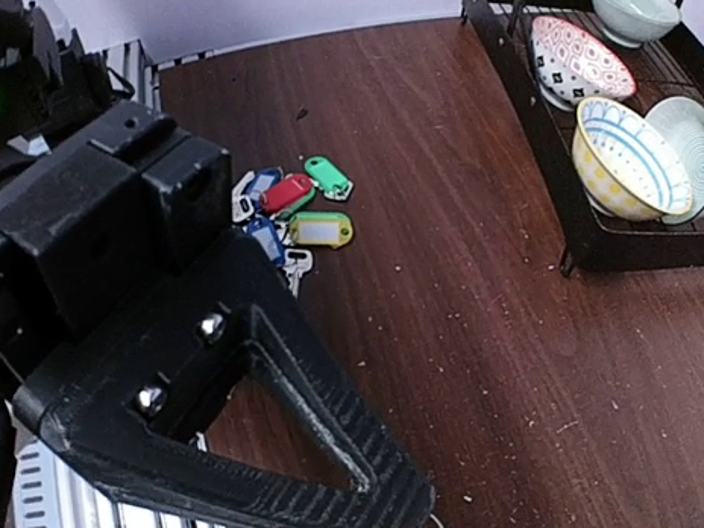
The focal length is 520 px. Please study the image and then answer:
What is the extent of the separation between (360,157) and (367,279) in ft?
0.42

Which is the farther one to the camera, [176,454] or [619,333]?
[619,333]

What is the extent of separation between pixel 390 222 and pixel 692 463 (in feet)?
1.01

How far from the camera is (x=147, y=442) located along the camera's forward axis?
0.09 meters

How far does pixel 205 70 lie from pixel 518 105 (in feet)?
1.09

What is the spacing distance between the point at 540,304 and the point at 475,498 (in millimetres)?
156

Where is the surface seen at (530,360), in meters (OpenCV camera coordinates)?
(0.130, 0.068, 0.354)

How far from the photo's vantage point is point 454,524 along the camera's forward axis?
29.3 cm

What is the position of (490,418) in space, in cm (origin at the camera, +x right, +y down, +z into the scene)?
(9.5, 10.3, 33.1)

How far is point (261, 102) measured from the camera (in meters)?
0.50

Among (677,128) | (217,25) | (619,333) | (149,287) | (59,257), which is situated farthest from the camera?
(217,25)

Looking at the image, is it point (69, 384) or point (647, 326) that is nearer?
point (69, 384)

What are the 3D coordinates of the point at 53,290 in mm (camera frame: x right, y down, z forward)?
(-53, 4, 82)

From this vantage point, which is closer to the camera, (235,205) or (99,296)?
(99,296)

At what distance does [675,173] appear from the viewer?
38.8 cm

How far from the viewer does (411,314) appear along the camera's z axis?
373 mm

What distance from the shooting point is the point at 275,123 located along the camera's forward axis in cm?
48.1

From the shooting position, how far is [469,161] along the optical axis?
17.95 inches

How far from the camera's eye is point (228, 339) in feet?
0.36

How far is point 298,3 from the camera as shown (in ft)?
1.96

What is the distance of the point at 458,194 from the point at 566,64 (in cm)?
15.6

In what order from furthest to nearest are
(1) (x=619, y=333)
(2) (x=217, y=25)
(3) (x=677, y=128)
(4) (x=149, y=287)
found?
(2) (x=217, y=25), (3) (x=677, y=128), (1) (x=619, y=333), (4) (x=149, y=287)

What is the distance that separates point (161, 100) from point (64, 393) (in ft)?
1.60
